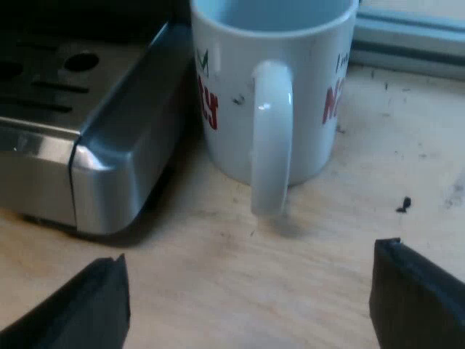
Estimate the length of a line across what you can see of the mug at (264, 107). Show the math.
Actual size ~ 7.4 cm
Edge pixels: (201, 107), (337, 107)
Size in pixels = 337 - 201 = 136 px
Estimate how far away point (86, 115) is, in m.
0.215
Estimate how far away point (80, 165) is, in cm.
20.4
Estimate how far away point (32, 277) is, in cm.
22.1
